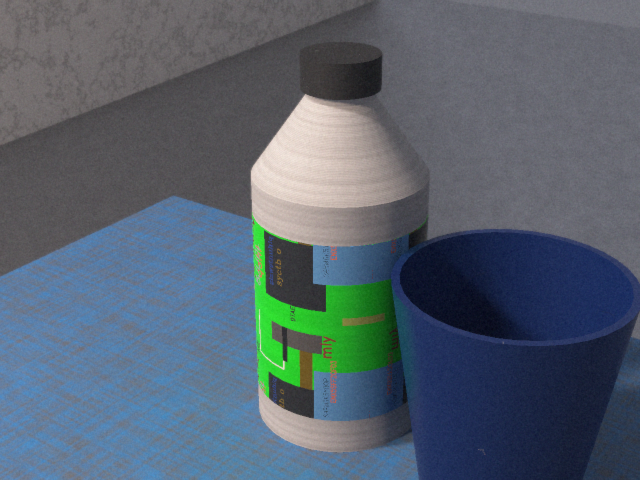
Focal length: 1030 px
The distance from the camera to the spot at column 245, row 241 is 57.8 centimeters.
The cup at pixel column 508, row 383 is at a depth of 32.4 centimeters.
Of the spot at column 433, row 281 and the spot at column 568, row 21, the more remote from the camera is the spot at column 568, row 21.
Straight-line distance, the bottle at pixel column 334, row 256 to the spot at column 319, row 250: 0.6 centimeters.
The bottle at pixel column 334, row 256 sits 36.7 centimeters from the camera.
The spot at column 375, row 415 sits 40.0 centimeters from the camera.
